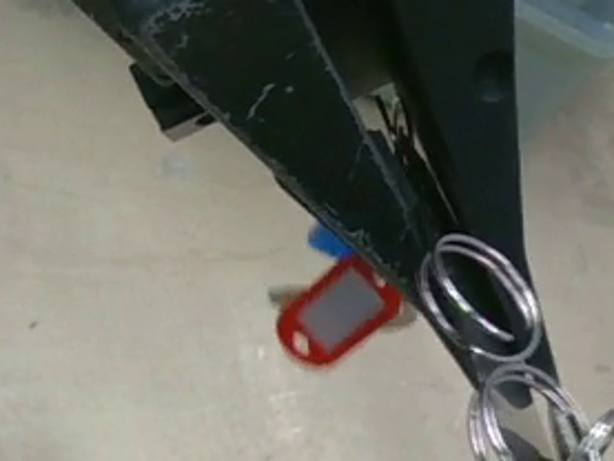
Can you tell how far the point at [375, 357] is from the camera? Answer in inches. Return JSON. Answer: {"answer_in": 17.7}
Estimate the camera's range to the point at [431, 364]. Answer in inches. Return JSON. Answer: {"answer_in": 17.9}
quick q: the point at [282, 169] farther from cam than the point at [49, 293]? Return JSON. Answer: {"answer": false}
